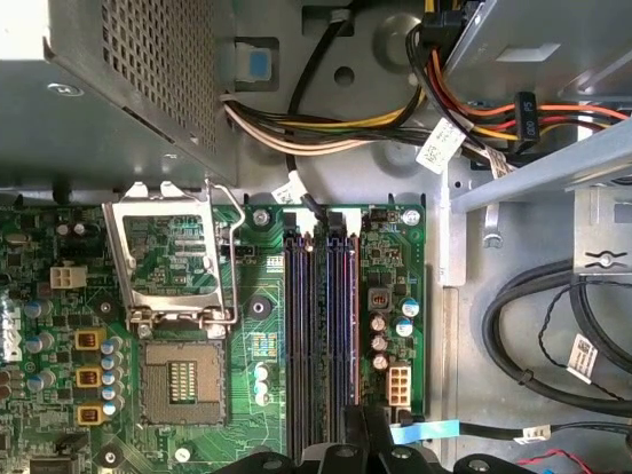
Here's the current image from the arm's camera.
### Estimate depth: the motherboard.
approximately 22.0 cm

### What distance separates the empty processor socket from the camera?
approximately 22.0 cm

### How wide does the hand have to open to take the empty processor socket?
approximately 3.8 cm

